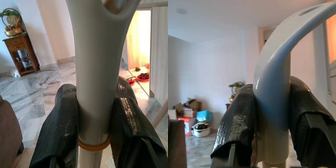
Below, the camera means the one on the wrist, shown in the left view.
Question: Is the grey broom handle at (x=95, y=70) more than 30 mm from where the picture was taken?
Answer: yes

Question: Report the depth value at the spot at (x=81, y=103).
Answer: 74 mm

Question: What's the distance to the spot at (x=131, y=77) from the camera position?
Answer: 1614 mm

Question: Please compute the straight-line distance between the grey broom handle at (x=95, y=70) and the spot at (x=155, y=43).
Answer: 1100 mm

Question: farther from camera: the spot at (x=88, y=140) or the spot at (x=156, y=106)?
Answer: the spot at (x=156, y=106)

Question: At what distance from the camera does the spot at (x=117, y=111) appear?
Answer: 73 mm

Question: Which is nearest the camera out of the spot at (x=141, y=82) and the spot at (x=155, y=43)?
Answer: the spot at (x=155, y=43)

